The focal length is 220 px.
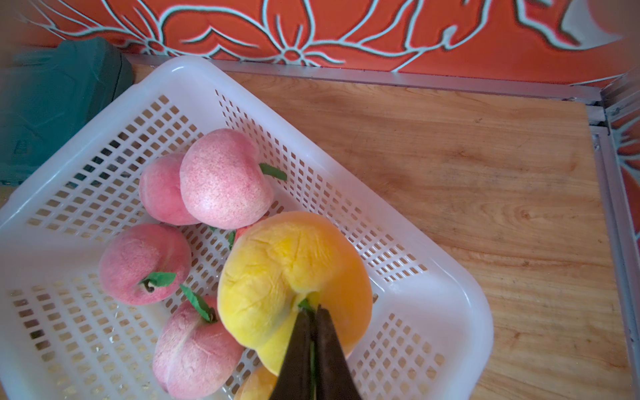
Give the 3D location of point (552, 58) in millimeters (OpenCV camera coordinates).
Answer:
(312, -166, 291)

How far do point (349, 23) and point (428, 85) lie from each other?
0.457 feet

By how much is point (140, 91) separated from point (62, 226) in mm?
149

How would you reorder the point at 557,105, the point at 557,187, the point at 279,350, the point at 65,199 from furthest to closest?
the point at 557,105 > the point at 557,187 > the point at 65,199 > the point at 279,350

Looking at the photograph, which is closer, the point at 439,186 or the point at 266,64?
the point at 439,186

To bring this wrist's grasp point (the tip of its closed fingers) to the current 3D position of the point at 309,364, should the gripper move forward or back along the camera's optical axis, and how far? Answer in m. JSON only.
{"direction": "back", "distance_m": 0.024}

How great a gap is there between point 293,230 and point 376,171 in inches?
8.31

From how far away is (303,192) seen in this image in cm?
23.8

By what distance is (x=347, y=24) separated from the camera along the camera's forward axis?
0.974 ft

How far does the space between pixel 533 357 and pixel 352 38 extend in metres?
0.403

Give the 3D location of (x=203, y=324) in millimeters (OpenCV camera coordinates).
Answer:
(-96, 105, 195)

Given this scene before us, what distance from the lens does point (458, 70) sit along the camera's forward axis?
1.067 feet

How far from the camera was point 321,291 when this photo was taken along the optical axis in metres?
0.096

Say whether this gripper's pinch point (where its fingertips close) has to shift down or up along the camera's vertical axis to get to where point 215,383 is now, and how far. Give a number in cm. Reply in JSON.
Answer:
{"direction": "down", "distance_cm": 9.8}

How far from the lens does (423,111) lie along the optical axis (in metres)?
0.307

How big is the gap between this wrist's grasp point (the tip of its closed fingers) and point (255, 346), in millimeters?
28

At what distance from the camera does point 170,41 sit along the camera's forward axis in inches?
14.37

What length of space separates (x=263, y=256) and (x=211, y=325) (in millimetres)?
144

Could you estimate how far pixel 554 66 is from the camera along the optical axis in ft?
0.983

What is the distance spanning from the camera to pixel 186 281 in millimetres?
266

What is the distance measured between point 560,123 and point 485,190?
133 millimetres

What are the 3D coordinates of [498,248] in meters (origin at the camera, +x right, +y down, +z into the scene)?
(0.210, 0.056, 0.254)

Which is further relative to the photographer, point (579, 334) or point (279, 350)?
point (579, 334)

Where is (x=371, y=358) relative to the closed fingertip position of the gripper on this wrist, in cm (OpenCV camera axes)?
(5.2, 8.8, 10.9)

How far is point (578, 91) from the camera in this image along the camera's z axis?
311mm

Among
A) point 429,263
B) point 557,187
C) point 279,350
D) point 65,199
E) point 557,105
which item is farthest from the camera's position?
point 557,105

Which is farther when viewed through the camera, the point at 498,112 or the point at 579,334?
the point at 498,112
